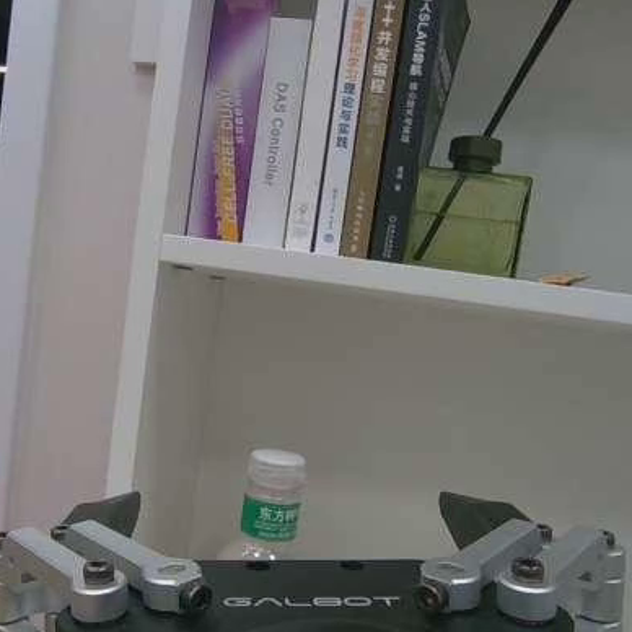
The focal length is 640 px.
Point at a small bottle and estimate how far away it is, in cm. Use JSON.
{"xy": [272, 502], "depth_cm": 44.1}
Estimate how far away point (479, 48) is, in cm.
60.8
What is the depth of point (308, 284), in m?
0.436
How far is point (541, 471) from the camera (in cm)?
63.0
